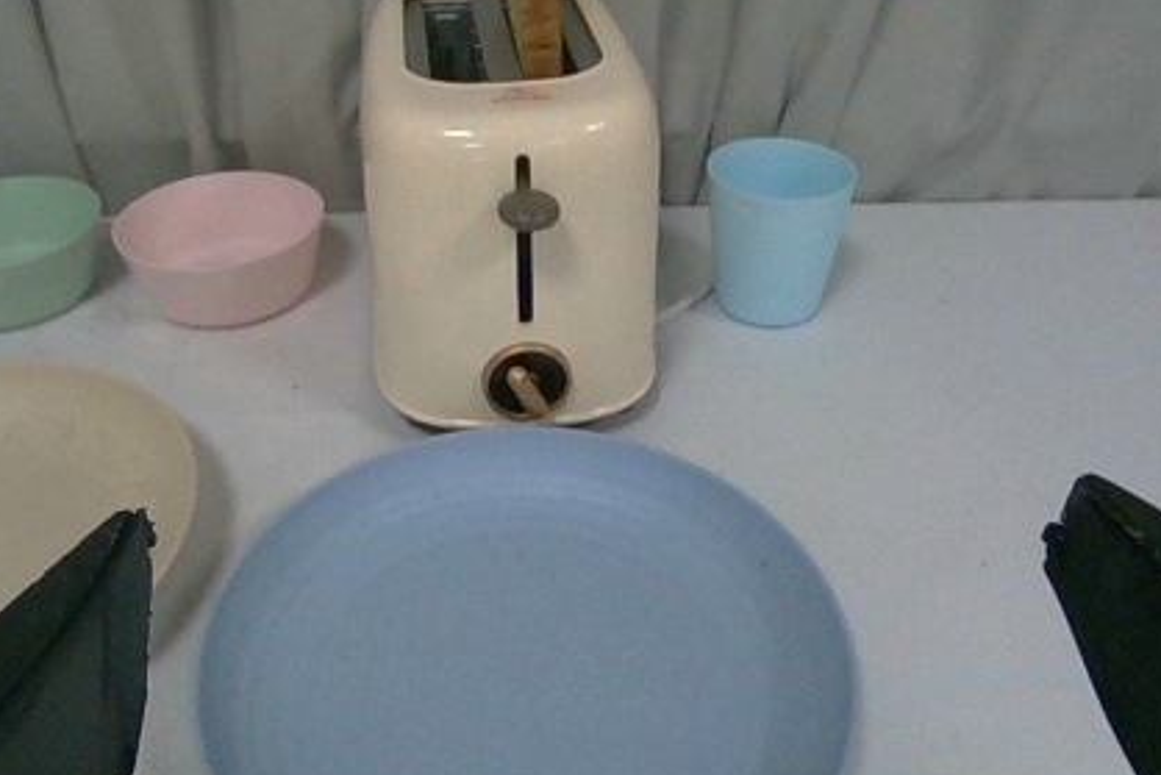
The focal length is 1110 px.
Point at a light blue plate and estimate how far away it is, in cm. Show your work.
Position in the image: (531, 673)
Edges: (201, 675), (854, 675)
Size in pixels = 854 - 201 = 653 px
True size ~ 22.2 cm
Depth = focal length * true size / size in pixels = 1110 * 22.2 / 653 = 37.7 cm
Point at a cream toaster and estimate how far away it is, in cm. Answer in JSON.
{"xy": [512, 187], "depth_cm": 44.8}
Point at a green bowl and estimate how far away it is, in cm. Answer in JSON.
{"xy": [37, 220], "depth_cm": 67.7}
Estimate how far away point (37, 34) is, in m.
0.652
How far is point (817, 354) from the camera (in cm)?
57.6
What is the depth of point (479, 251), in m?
0.462
